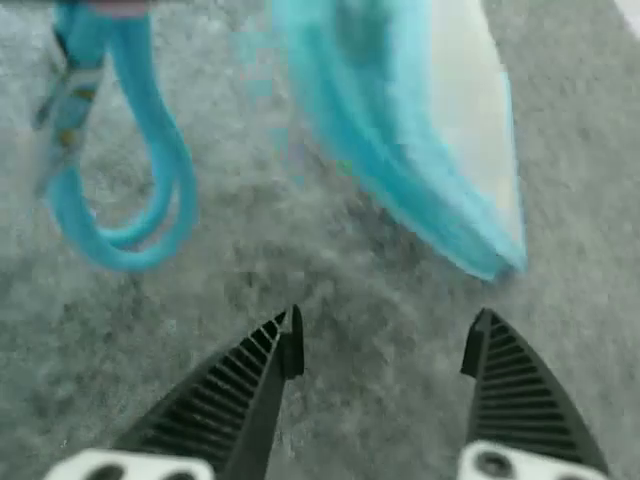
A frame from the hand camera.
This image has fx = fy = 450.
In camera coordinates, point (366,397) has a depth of 206 mm.
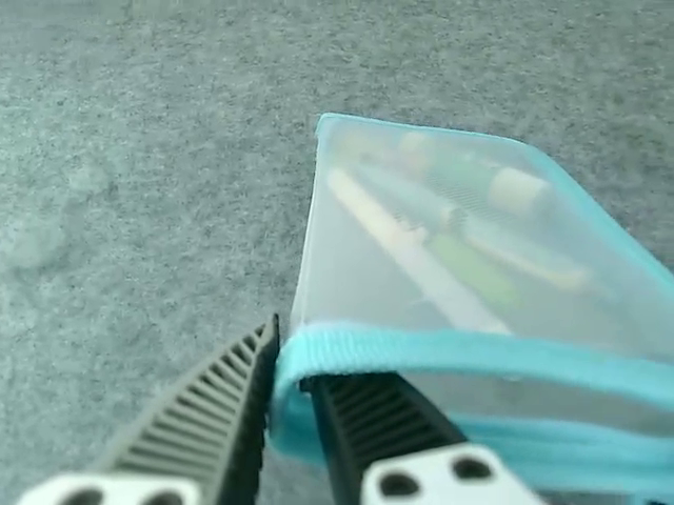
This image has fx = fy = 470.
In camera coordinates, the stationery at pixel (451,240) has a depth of 219 mm.
